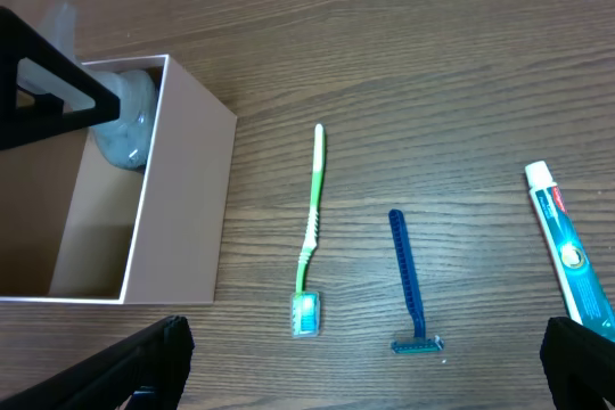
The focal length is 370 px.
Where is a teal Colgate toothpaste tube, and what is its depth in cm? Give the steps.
Pixel: (590, 312)
Endpoints: (554, 267), (585, 253)
Size in the image = √((585 − 554)² + (267 − 253)²) = 34 px
Real size ≈ 2.3 cm
Depth = focal length × real size / size in the image = 370 × 2.3 / 34 = 25.0 cm
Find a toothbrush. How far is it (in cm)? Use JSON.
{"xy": [304, 300], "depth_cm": 30.3}
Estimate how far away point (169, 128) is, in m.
0.28
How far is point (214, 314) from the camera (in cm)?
32.9
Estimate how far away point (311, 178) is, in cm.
34.5
